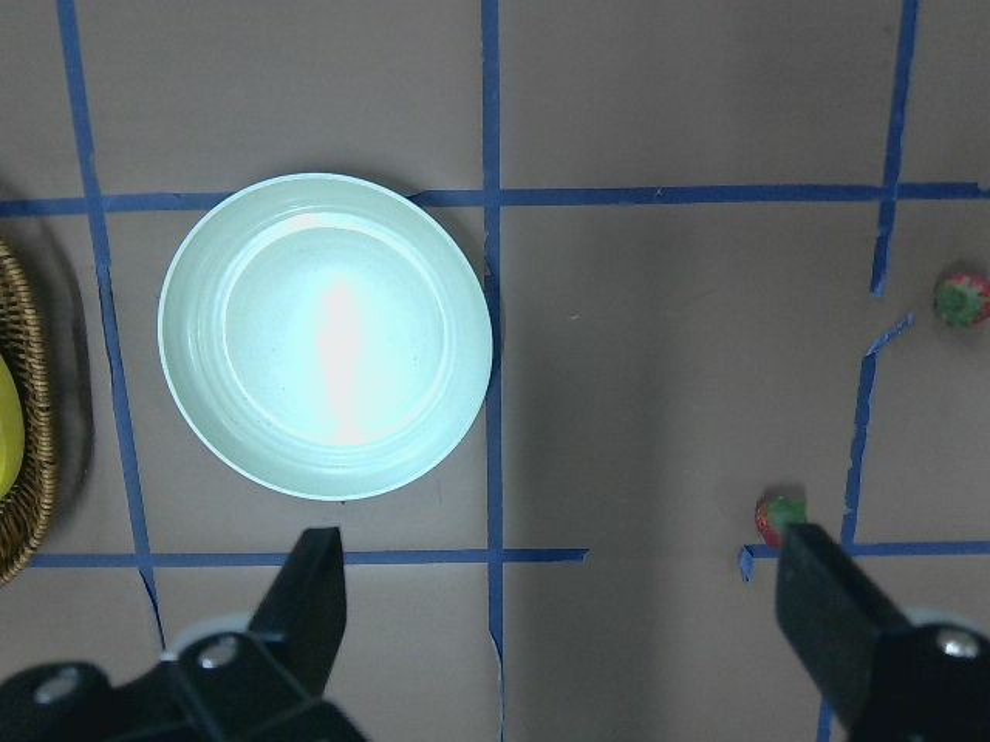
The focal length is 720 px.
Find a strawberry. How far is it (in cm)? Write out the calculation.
Position in the image: (964, 292)
Opposite edges: (962, 272), (962, 326)
Span in the image = 326 - 272 = 54 px
Physical span: about 3.2 cm
Distance = focal length * physical span / span in the image = 720 * 3.2 / 54 = 42.7 cm
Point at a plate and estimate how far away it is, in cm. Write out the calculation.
Position in the image: (325, 328)
Opposite edges: (204, 217), (444, 456)
Span in the image = sqrt((444 - 204)^2 + (456 - 217)^2) = 339 px
Physical span: about 19.9 cm
Distance = focal length * physical span / span in the image = 720 * 19.9 / 339 = 42.3 cm
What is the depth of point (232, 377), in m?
0.449
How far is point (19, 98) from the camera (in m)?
0.416
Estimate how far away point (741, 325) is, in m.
0.454
